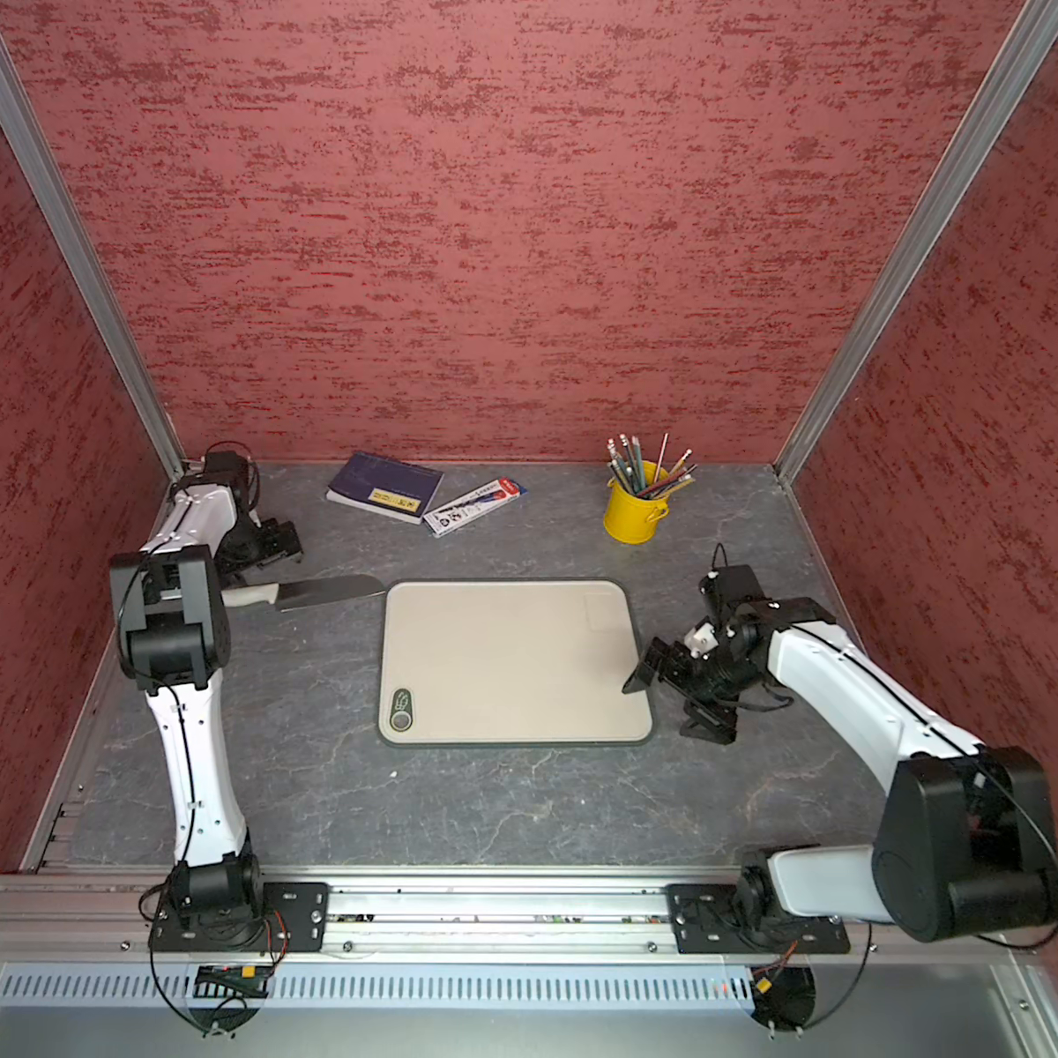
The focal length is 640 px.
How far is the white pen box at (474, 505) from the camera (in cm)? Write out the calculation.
Physical span ≈ 18.9 cm
Opposite edges: (430, 527), (519, 483)
Span in the image = √((519 - 430)² + (527 - 483)²) = 99 px
Distance from the camera = focal length × physical span / span in the image = 640 × 18.9 / 99 = 122.2 cm
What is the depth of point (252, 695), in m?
0.935
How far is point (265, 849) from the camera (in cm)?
80.4
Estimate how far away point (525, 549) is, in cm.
111.0
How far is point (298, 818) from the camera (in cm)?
82.8
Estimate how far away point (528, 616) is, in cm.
102.2
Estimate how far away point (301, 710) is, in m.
0.922
